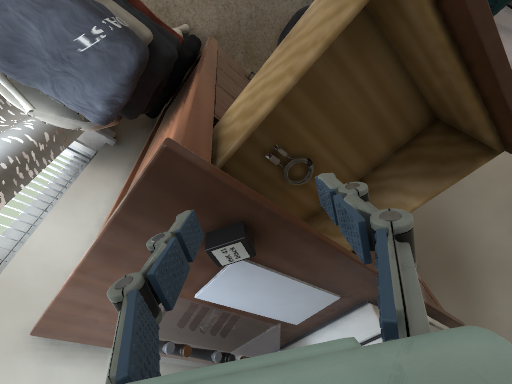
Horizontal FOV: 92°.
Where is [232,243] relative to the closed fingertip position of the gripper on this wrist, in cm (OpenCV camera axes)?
(-3.0, 4.7, 13.6)

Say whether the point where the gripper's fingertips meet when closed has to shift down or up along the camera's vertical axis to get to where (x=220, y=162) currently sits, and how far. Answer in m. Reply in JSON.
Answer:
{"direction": "up", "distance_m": 0.060}

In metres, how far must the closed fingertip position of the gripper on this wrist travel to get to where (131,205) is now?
0.19

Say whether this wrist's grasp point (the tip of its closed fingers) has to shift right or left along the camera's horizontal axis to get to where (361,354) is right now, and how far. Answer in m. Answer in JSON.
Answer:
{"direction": "right", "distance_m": 0.016}

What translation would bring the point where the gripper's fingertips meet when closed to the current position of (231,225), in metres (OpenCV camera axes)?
(-0.034, 0.027, 0.156)

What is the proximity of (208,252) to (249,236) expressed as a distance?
0.06 meters

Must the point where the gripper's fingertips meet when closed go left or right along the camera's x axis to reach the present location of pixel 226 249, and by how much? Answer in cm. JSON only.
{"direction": "left", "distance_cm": 3.8}

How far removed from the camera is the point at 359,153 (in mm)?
550

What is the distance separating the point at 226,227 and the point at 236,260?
0.05m

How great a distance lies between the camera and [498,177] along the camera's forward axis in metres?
0.87

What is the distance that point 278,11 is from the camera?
1.24 meters

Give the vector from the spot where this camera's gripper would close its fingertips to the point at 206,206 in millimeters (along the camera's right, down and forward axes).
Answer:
(-63, 1, 136)

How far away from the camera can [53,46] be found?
0.55m

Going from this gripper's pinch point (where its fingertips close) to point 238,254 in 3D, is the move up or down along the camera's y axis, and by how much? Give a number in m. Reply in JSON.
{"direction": "down", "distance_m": 0.064}

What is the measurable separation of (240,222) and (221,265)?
2.54 inches

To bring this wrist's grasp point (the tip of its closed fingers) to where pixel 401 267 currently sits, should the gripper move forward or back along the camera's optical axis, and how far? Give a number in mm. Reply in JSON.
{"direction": "back", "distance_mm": 86}

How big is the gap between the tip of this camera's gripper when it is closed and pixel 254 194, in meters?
0.15

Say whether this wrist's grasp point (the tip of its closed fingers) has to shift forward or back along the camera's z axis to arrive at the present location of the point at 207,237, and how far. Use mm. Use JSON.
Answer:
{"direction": "forward", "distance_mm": 155}

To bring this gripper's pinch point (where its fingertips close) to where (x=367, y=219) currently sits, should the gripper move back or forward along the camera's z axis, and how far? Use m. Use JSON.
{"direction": "back", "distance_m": 0.055}

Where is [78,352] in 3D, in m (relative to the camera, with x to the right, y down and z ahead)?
(-0.361, 0.326, 0.498)
